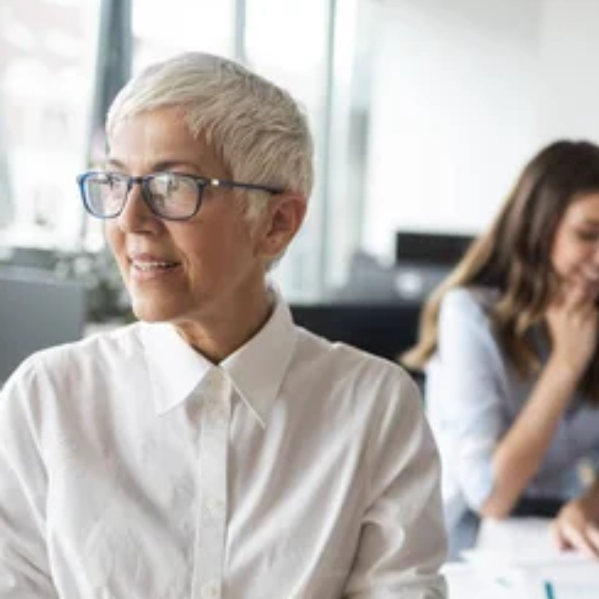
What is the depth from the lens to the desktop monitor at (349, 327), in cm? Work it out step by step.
Edge pixels: (291, 313), (420, 313)
True size across the line of sight ≈ 27.5 cm
Size in pixels = 420 - 291 = 129 px
Focal length ≈ 1250 px
Distance = focal length × true size / size in pixels = 1250 × 27.5 / 129 = 266.5 cm
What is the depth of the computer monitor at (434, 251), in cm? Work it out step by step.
Edge pixels: (394, 234), (476, 239)
True size across the line of sight ≈ 30.6 cm
Size in pixels = √((476 - 394)² + (239 - 234)²) = 82 px
Distance = focal length × true size / size in pixels = 1250 × 30.6 / 82 = 466.5 cm
